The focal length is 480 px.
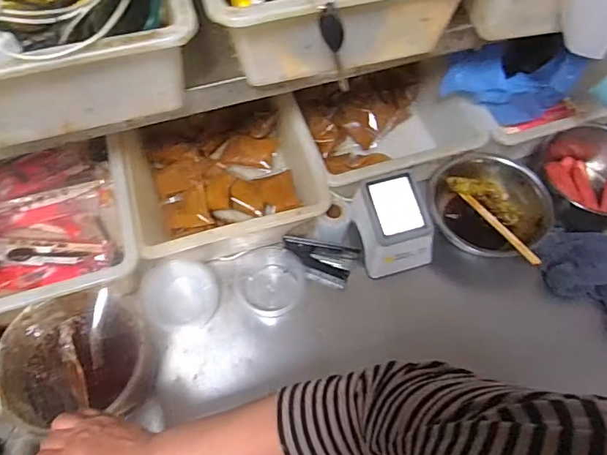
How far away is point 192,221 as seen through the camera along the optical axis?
741 mm

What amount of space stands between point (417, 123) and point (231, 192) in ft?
1.269

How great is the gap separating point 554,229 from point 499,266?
0.098 metres

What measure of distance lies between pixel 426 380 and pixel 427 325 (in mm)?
397

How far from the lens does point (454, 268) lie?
77.5cm

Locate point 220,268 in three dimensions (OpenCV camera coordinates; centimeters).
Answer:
(-12.4, 6.1, 72.4)

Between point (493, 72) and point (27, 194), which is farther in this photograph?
point (27, 194)

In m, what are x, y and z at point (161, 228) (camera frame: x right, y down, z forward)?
(-0.213, 0.002, 0.723)

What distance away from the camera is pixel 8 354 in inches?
22.91

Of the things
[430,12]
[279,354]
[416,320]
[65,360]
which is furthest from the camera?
[416,320]

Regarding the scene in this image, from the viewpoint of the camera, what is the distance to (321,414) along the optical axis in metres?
0.418

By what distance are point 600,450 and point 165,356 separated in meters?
0.574

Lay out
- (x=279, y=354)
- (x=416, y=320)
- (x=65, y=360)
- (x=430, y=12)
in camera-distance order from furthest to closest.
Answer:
(x=416, y=320), (x=279, y=354), (x=65, y=360), (x=430, y=12)

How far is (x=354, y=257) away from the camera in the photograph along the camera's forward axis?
29.51 inches

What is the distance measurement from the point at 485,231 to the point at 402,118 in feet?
0.855

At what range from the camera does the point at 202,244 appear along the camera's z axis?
25.91 inches

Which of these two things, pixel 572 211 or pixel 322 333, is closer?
pixel 322 333

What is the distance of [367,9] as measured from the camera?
1.457 feet

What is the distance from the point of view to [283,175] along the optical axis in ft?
2.645

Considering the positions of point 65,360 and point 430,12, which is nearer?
point 430,12

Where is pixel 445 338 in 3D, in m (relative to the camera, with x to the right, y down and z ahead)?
(0.227, 0.177, 0.770)

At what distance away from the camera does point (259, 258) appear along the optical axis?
2.389 feet

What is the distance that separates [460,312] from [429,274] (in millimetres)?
79
